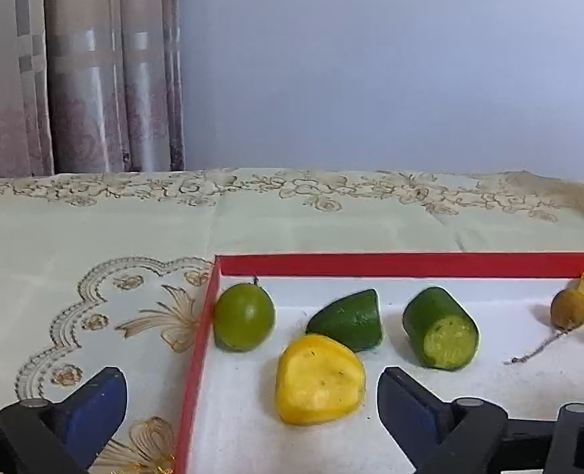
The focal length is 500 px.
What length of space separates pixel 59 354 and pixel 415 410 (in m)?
0.217

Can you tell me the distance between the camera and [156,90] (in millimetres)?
1036

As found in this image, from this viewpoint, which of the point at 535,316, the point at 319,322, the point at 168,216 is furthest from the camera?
the point at 168,216

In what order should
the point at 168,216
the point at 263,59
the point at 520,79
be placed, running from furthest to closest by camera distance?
the point at 263,59 > the point at 520,79 > the point at 168,216

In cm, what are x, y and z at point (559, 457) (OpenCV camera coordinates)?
(4.7, 3.7, 7.1)

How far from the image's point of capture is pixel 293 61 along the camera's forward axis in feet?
3.804

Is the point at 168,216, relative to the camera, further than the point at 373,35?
No

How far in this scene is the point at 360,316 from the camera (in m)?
0.254

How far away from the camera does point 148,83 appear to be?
1.010m

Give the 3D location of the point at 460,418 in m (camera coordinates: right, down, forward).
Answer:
(0.038, 0.039, 0.100)

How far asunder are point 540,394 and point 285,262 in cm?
17.0

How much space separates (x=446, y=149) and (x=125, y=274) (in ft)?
3.159

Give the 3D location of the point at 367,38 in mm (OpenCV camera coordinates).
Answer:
(179, -461, 1092)

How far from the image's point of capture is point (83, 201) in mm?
471

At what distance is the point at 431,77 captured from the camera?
1.088 metres

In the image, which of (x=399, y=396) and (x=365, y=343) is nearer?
(x=399, y=396)

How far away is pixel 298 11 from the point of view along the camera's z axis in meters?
1.112

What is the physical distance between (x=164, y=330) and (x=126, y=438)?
0.089 meters

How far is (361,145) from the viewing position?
1191 millimetres

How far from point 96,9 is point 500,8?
2.812ft

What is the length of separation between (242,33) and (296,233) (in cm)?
90.8

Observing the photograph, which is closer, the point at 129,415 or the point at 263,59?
the point at 129,415

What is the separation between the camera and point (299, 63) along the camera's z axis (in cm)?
115.7
